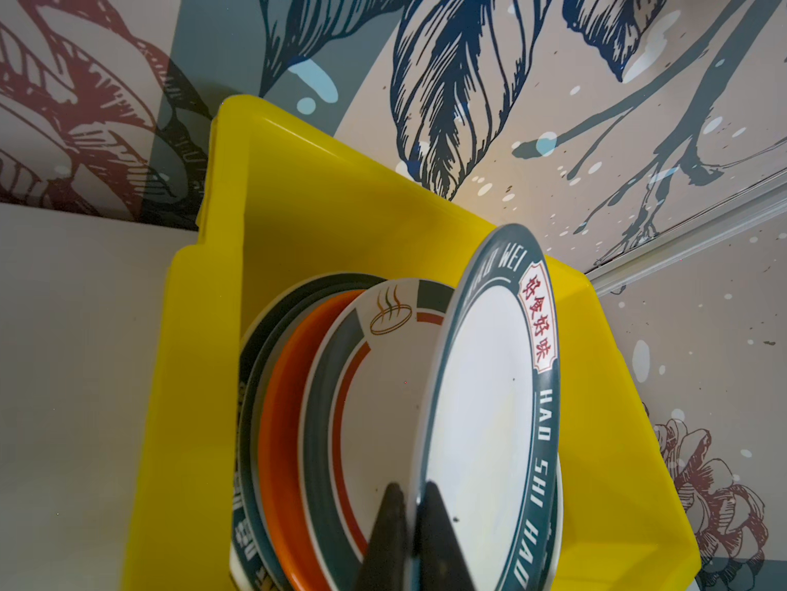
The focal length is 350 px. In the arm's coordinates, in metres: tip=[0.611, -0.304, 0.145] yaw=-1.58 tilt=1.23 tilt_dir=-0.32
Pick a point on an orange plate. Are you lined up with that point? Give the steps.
Orange plate: at (281, 454)
Going straight down, the gripper lands at: (292, 523)
Gap right in the picture ≈ -0.011 m
Gap up in the picture ≈ 0.023 m
Picture right, in the arm's axes = (cos(yaw), sin(yaw)) = (cos(-1.58), sin(-1.58)) = (-0.009, -1.000)
Picture up, in the arm's axes = (-sin(yaw), cos(yaw)) = (1.000, -0.009)
Move = gap right · picture right + gap up · picture up = -0.011 · (-0.009, -1.000) + 0.023 · (1.000, -0.009) = (0.023, 0.011) m
Goal = tip + move = (0.611, -0.304) + (0.023, 0.011) = (0.634, -0.293) m
Length of the move = √(0.023² + 0.011²) = 0.025 m
Lined up (within 0.02 m)? 0.025 ≥ 0.02, so no
